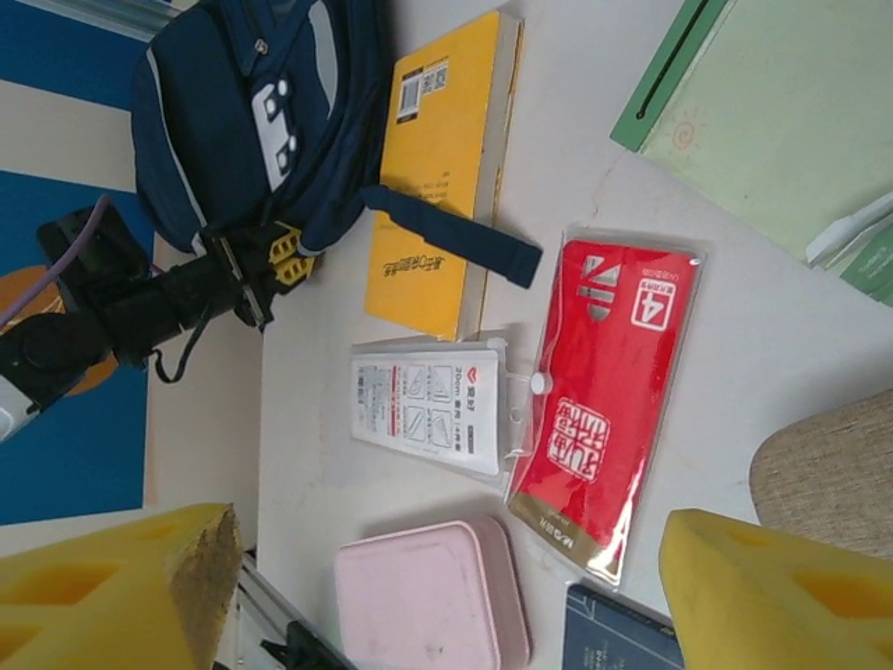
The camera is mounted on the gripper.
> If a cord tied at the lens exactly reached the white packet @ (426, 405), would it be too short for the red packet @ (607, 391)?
No.
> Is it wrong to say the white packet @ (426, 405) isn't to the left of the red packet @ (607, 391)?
Yes.
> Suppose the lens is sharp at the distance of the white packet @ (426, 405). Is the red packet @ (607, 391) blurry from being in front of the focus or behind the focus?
In front of the focus.
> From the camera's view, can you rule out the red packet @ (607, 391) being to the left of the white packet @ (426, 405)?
Yes.
